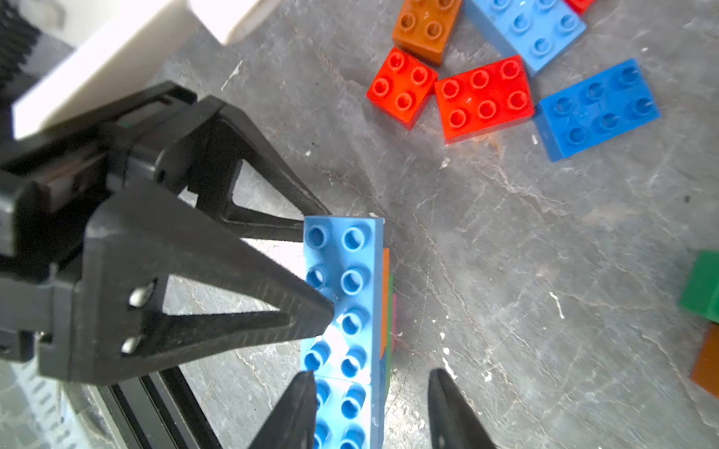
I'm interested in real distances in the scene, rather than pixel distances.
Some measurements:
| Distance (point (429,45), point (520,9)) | 2 inches. |
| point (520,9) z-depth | 6 inches. |
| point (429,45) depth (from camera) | 7 inches. |
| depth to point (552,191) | 7 inches. |
